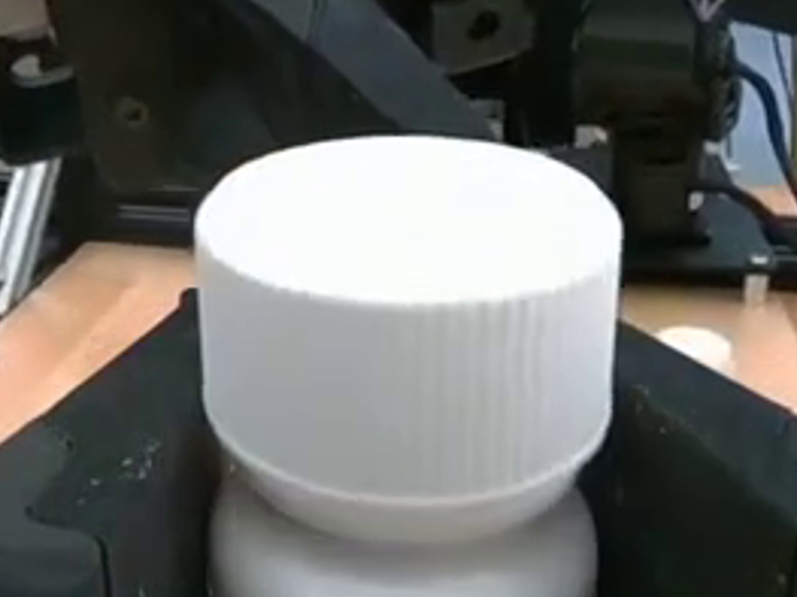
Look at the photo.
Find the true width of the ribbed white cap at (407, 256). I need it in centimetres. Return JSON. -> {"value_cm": 3.1}
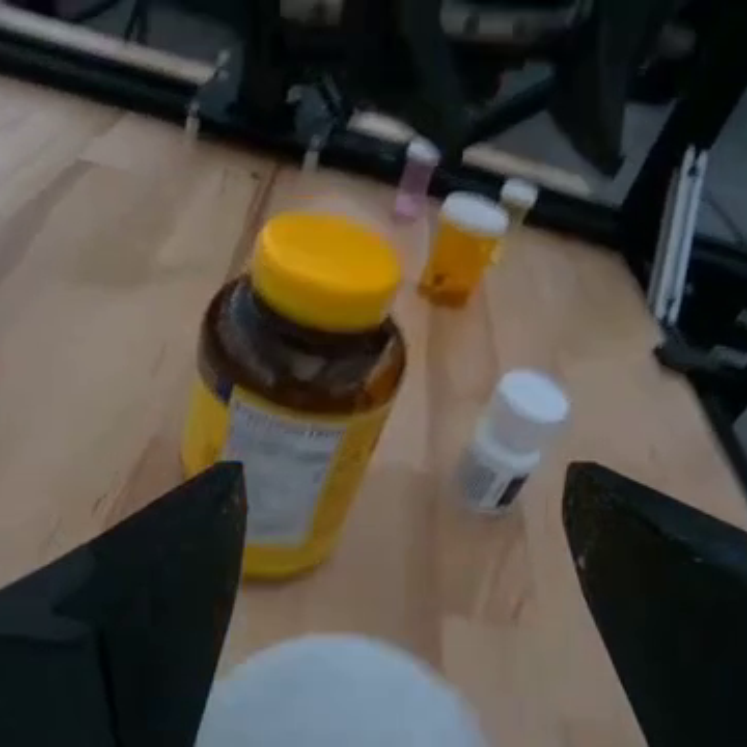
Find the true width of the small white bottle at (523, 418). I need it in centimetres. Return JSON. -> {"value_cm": 3.3}
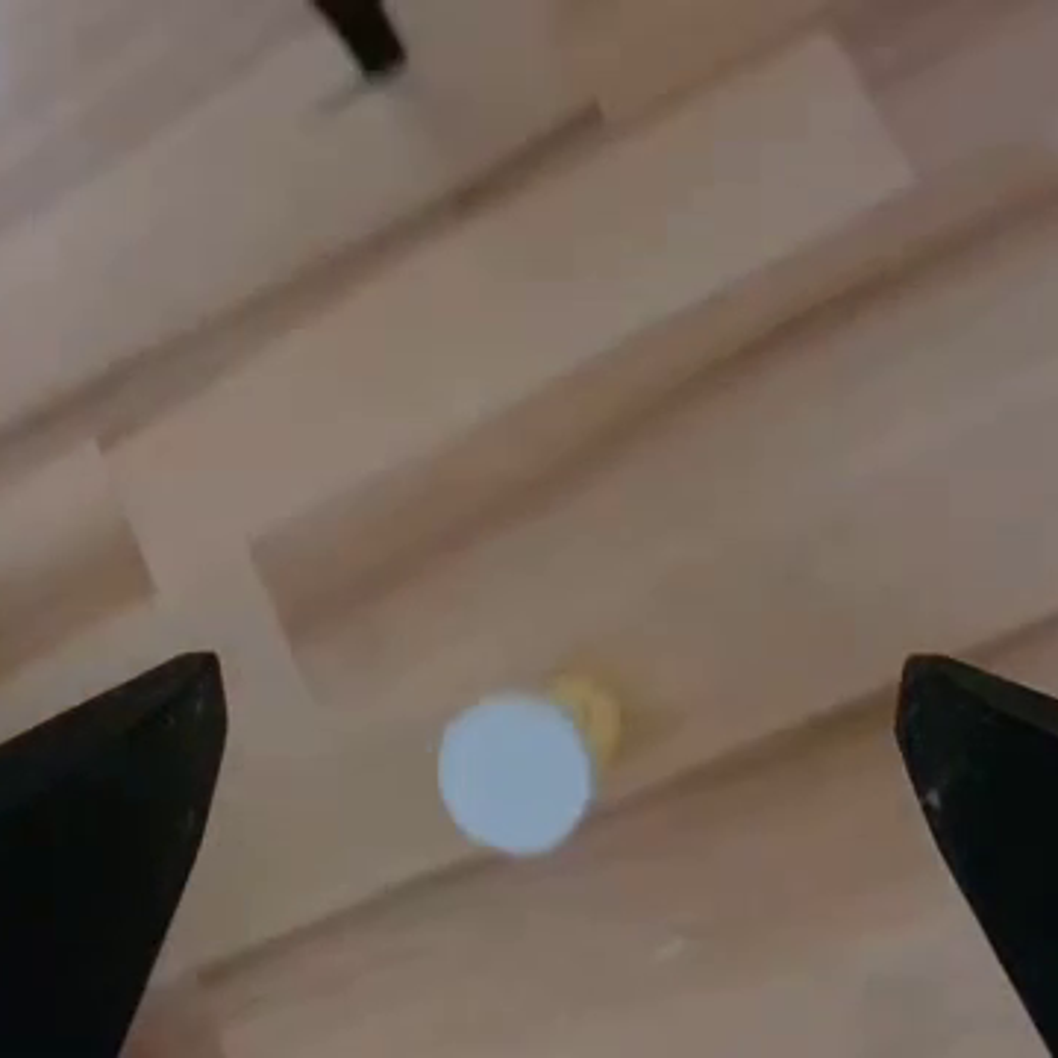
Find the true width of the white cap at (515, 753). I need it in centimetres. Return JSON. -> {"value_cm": 2.7}
